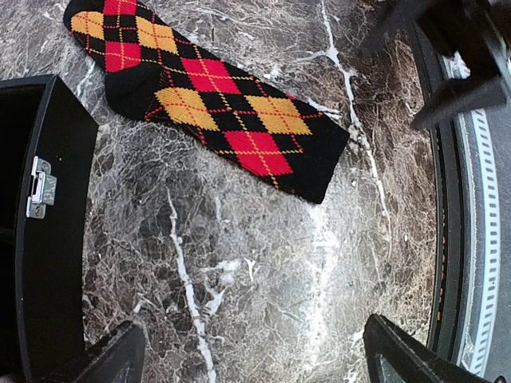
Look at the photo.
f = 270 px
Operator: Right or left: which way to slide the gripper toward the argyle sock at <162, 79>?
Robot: left
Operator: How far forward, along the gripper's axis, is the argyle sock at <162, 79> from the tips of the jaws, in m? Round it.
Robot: 0.15
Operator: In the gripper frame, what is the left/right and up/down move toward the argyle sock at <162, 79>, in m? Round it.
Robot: left: 0.07 / up: 0.09
